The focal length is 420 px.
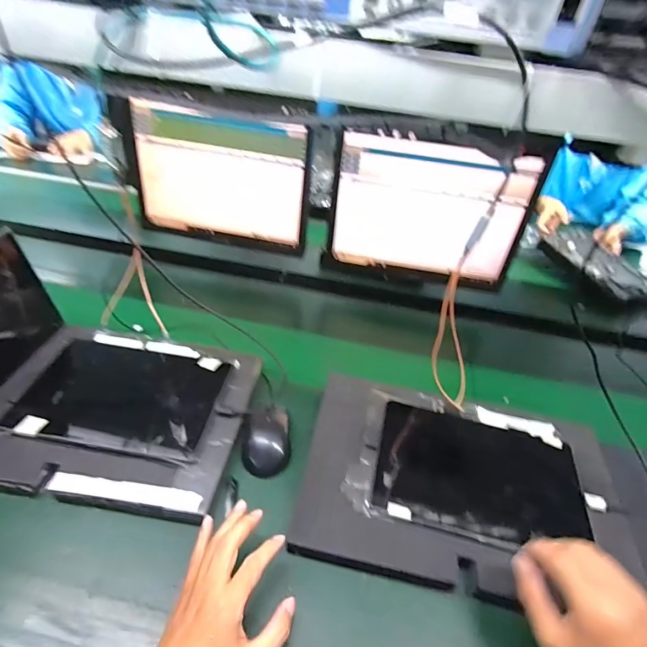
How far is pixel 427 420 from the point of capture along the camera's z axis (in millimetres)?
863

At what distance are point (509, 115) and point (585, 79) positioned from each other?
6.5 centimetres

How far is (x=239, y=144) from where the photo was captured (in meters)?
0.788

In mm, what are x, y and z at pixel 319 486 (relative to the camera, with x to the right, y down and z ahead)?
(-5, 195, 504)

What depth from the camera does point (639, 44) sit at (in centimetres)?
32.3

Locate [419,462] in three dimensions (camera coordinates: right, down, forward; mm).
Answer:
(198, 286, 865)

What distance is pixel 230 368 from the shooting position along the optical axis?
617 mm

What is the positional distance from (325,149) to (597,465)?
0.644 metres

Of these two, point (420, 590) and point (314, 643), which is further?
point (420, 590)

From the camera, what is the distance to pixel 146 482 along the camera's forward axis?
19.28 inches

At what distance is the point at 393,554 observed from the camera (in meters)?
0.456

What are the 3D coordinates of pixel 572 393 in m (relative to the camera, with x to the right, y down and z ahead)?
(0.359, 0.101, 0.606)

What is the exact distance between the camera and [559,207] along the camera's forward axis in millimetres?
1129

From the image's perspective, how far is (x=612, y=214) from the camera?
1279 millimetres

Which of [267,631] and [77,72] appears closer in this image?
[267,631]

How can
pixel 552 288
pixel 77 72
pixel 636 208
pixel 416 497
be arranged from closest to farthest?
pixel 77 72
pixel 416 497
pixel 552 288
pixel 636 208

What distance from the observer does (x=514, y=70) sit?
38.0 cm

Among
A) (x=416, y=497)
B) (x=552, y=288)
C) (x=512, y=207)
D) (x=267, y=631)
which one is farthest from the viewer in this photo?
(x=552, y=288)

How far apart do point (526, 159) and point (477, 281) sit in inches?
9.61

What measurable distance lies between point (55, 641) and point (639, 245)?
4.996 feet

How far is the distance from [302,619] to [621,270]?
3.511ft

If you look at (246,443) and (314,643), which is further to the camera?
(246,443)

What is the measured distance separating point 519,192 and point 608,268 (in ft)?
1.636
